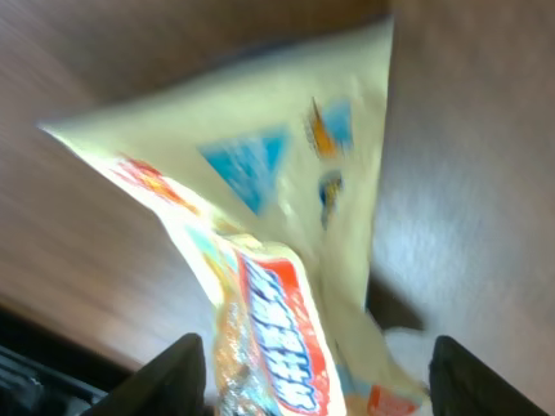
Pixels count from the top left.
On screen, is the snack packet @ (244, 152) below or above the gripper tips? Above
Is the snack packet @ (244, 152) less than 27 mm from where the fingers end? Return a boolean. False
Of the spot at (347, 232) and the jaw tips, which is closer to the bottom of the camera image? The jaw tips
